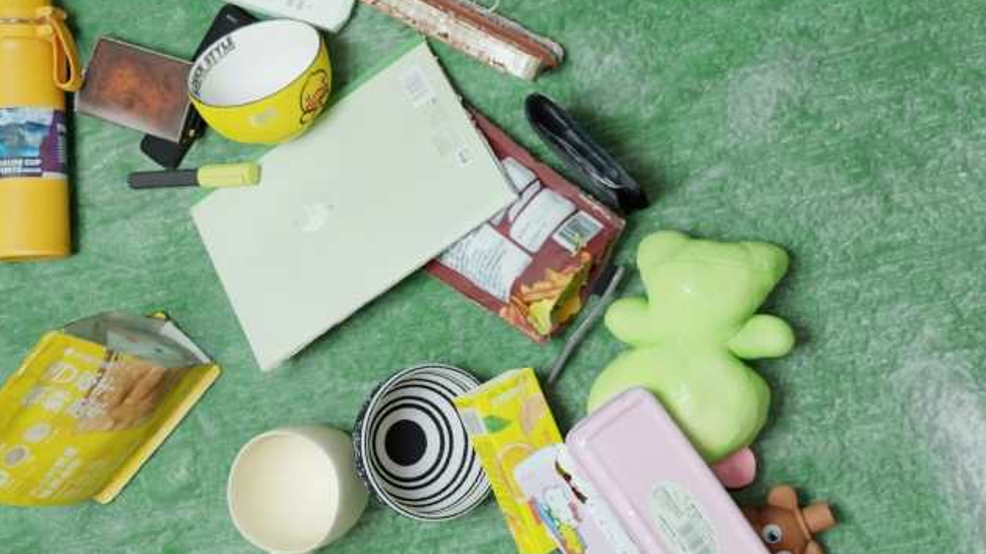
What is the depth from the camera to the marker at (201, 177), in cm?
122.0
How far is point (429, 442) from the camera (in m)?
1.099
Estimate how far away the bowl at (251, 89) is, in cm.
118.1
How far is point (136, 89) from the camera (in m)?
1.222
